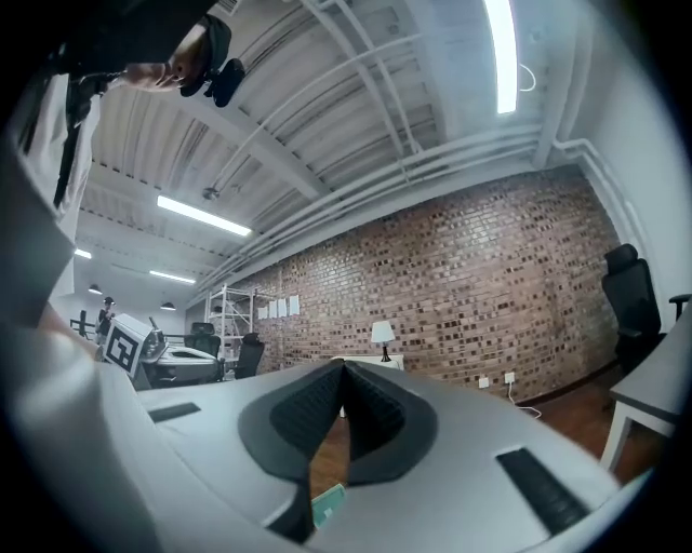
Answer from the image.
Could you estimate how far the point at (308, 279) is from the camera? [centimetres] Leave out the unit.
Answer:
228
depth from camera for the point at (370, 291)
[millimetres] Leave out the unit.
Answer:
1781
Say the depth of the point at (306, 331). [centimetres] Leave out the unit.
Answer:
211
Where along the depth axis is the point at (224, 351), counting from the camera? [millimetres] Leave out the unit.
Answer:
2311
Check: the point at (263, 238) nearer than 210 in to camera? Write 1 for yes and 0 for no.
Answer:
1
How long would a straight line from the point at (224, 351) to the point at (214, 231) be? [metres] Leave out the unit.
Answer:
2.12
